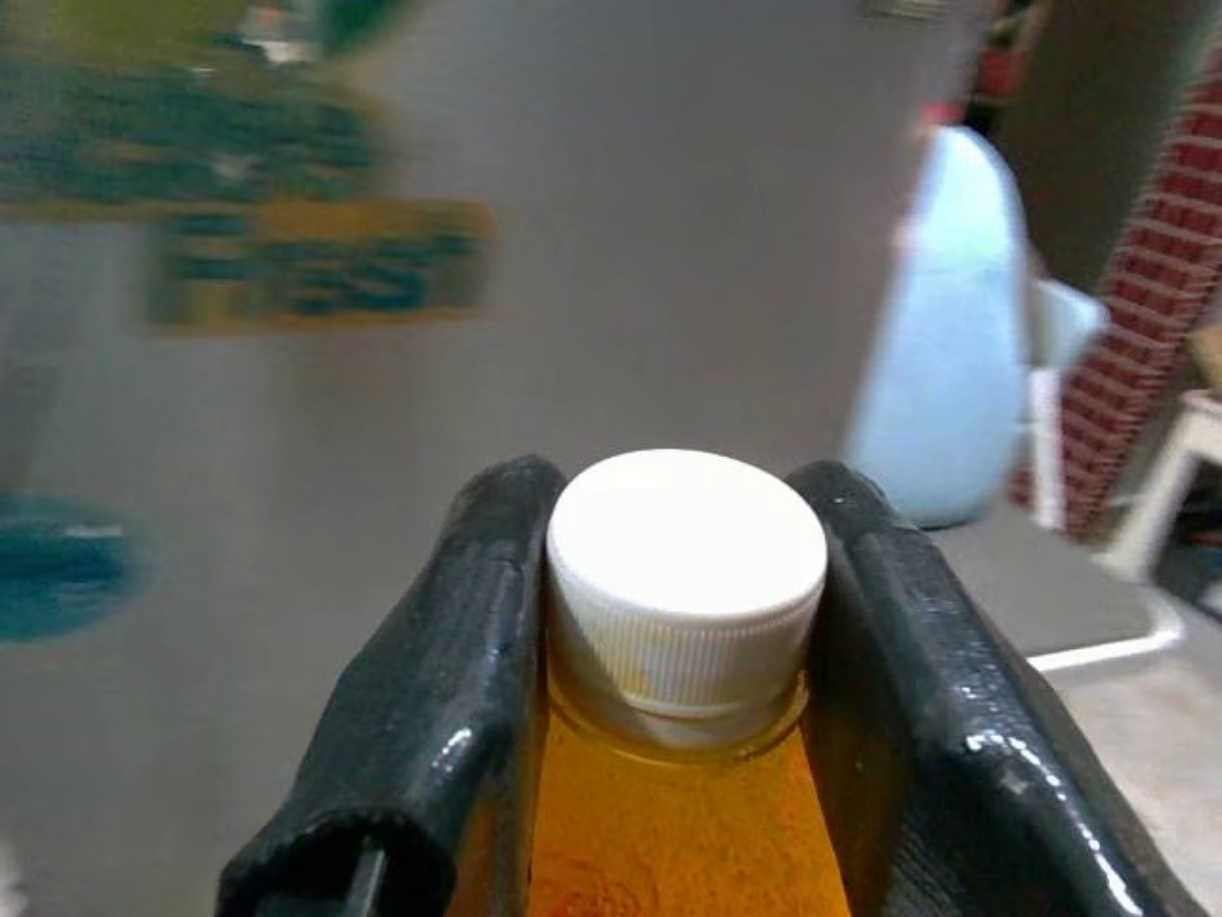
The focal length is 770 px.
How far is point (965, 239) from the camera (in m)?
0.875
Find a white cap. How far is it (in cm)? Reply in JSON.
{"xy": [684, 554], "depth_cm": 7.2}
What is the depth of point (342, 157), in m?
0.250
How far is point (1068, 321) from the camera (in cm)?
106.1
